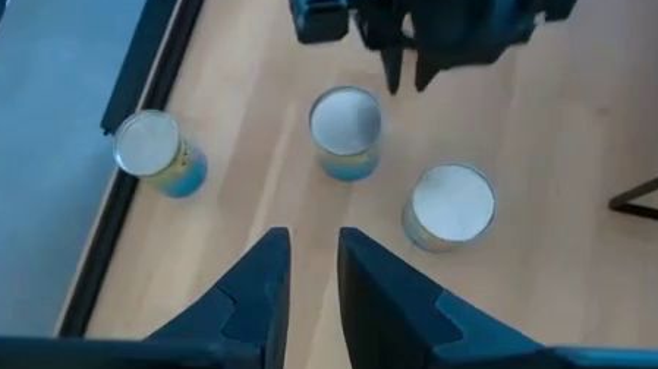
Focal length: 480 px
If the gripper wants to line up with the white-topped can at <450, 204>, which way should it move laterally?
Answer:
Right
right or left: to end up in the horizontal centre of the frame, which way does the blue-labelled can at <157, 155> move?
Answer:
Right
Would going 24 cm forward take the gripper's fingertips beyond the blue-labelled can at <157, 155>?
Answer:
No
